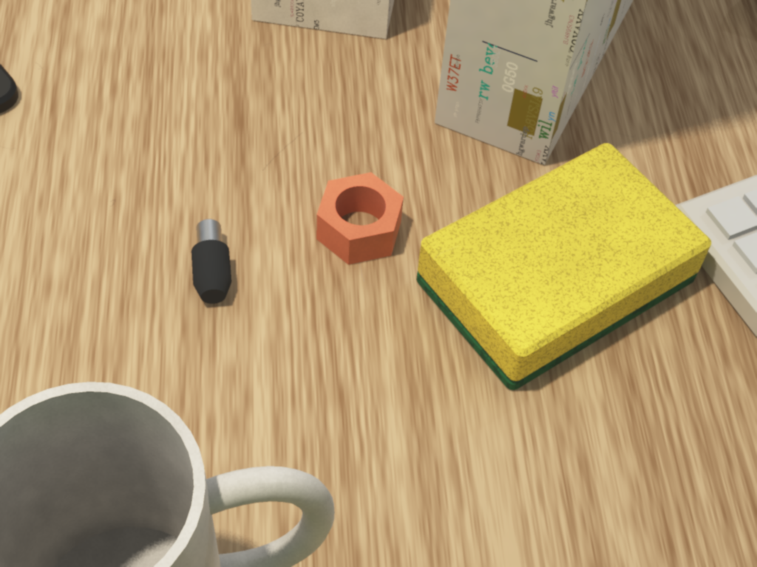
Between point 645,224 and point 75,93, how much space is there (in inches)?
10.23

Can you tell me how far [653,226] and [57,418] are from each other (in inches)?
9.70

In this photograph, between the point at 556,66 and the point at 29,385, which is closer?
the point at 29,385

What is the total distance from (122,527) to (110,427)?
7.3cm

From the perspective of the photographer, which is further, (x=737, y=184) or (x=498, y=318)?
(x=737, y=184)

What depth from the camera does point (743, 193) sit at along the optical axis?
48.5 centimetres

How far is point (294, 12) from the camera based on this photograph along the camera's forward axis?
543 millimetres

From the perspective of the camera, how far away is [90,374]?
1.426ft

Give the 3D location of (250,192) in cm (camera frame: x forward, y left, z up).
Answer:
(49.0, 5.5, 3.9)

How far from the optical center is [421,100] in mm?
527

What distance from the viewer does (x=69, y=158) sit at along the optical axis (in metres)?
0.496

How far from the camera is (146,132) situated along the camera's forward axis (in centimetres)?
50.7

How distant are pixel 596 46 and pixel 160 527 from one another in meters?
0.282

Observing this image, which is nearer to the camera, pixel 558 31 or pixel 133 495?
pixel 133 495

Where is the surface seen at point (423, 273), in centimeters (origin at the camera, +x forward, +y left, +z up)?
(45.7, -1.8, 0.4)

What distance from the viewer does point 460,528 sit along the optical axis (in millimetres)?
406

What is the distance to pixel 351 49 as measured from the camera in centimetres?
54.4
